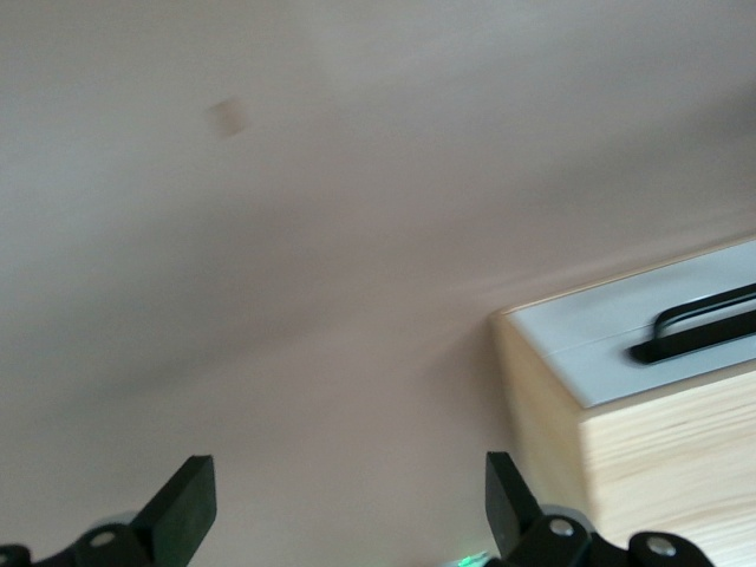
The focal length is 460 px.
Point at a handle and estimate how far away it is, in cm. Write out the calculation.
Pixel: (663, 347)
Endpoints: (687, 302), (701, 347)
Size in the image = sqrt((701 - 687)^2 + (347 - 302)^2) = 47 px
Real size ≈ 3.7 cm
Depth = focal length * real size / size in the image = 460 * 3.7 / 47 = 36.2 cm
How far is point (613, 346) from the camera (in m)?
0.401
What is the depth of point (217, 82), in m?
0.415
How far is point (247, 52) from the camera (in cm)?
40.8
